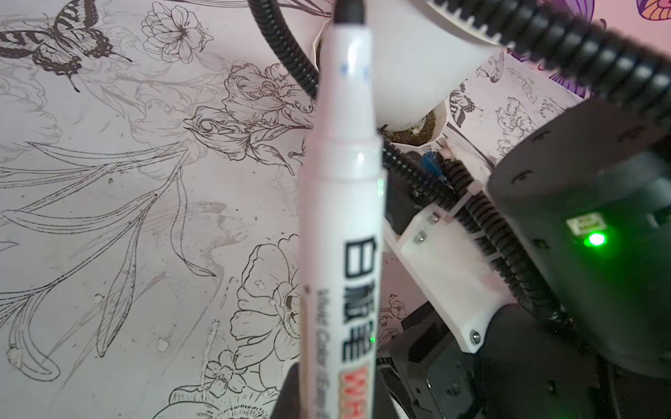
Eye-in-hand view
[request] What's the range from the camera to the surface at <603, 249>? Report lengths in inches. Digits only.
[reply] 3.3
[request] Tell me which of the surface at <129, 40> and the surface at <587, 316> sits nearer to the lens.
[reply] surface at <587, 316>
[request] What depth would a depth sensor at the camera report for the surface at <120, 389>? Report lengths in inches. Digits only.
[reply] 7.5
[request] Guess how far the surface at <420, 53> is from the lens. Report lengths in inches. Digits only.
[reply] 10.3
